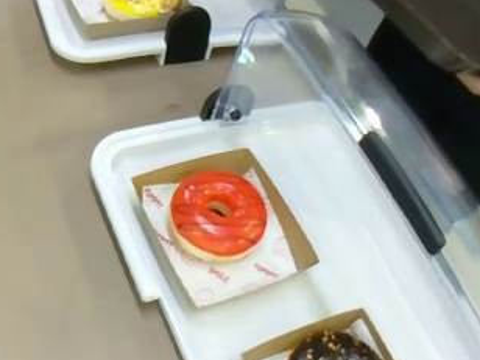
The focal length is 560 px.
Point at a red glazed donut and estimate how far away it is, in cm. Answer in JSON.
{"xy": [215, 208], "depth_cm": 51.1}
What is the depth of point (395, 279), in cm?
55.0
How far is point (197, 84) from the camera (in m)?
0.633
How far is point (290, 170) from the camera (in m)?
0.590
